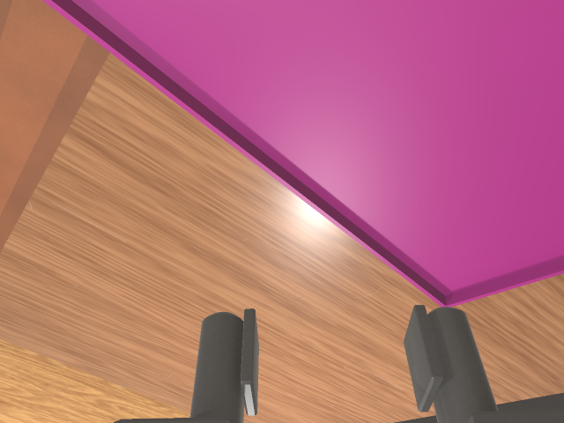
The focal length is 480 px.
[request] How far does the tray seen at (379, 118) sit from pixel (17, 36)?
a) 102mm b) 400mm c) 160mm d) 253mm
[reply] c)
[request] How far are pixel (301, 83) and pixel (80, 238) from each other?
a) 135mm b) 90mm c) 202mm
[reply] c)
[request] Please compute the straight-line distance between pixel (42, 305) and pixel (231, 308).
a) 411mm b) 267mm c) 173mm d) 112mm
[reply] c)
